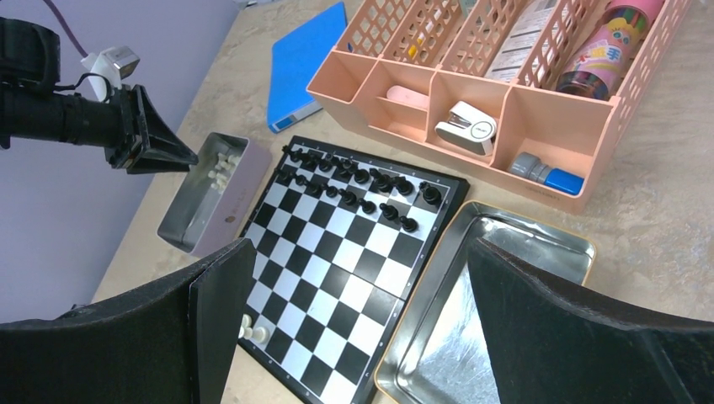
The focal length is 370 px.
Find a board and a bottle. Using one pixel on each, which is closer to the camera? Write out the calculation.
Board: at (340, 261), depth: about 42.0 cm
Bottle: at (529, 168), depth: about 33.8 cm
Comparison: 33.8 < 42.0
Closer to the camera: bottle
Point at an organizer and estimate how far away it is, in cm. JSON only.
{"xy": [561, 126], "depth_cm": 32.8}
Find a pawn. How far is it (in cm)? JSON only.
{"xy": [410, 225], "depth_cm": 39.1}
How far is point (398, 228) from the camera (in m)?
0.40
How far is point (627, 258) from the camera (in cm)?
30.2
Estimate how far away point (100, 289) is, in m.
0.69
